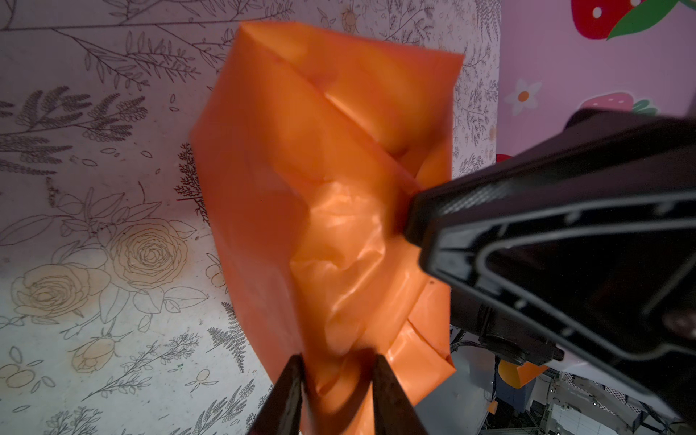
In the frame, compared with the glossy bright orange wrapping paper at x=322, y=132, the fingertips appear lower.
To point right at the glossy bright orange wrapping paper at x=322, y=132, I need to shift 0.4 cm to the left and 8.1 cm up.
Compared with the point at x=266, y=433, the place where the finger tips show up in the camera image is higher.
